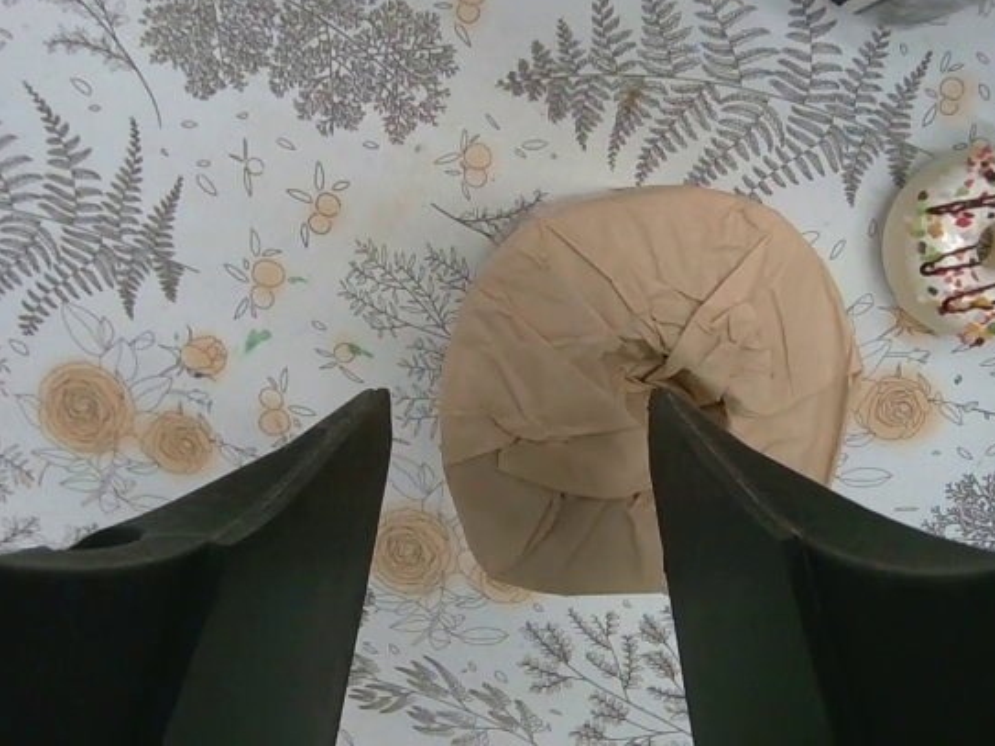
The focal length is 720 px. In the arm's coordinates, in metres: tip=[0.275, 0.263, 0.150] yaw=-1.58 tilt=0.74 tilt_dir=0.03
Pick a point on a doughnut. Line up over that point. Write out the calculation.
Doughnut: pixel (994, 237)
Where the gripper would land: (523, 382)
Offset right in the picture ~ 0.158 m
Offset up in the picture ~ 0.031 m
Picture right, in the arm's axes = (cos(yaw), sin(yaw)) = (cos(-1.58), sin(-1.58)) = (-0.009, -1.000)
Picture up, in the arm's axes = (-sin(yaw), cos(yaw)) = (1.000, -0.009)
Move = offset right * picture right + offset up * picture up = 0.158 * (-0.009, -1.000) + 0.031 * (1.000, -0.009) = (0.030, -0.158) m
Target = tip + move = (0.275, 0.263) + (0.030, -0.158) = (0.305, 0.105) m
Distance to move = sqrt(0.030**2 + (-0.158)**2) = 0.161 m
Lined up before the move (within 0.02 m)? 0.161 >= 0.02, so no
